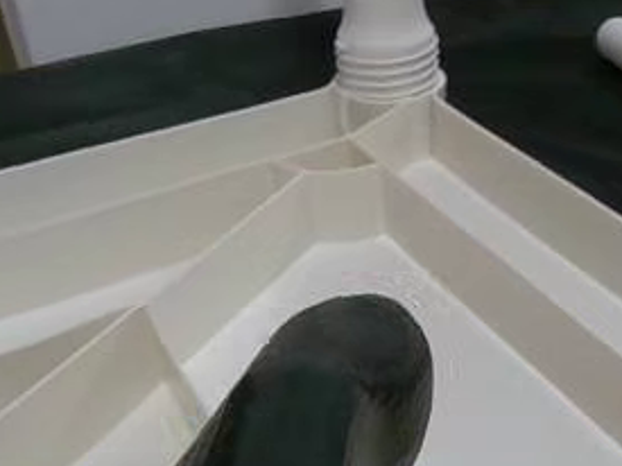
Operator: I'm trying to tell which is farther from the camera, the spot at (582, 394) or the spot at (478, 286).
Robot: spot at (478, 286)
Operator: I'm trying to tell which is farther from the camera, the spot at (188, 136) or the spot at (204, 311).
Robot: spot at (188, 136)
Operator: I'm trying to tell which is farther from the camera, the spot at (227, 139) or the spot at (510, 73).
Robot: spot at (510, 73)
